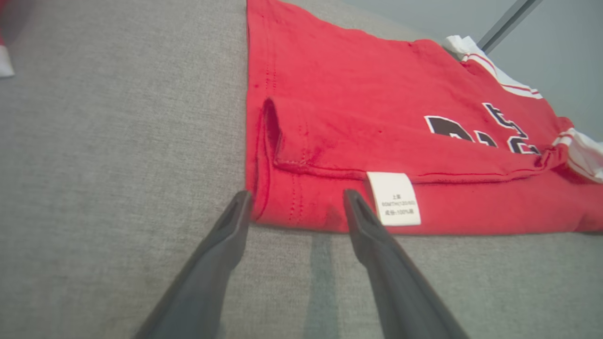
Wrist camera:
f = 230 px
Q: So how far away from us is the grey fabric bench @ (118,141) in this picture, in cm?
A: 11.0cm.
Q: does the red garment @ (357,93) sit closer to the lens than the white label @ (393,198) does
Answer yes or no.
A: No.
Q: What's the additional depth of the spot at pixel (475,53) compared with the spot at pixel (267,186), in cm?
A: 16.4cm.
Q: How far apart are the grey fabric bench @ (118,141) and the white label @ (393,198) in real space, point to point, in cm?
A: 14.5cm.
Q: What distance is there between the red garment @ (357,93) and the spot at pixel (289,115), in cm?
A: 8.3cm.
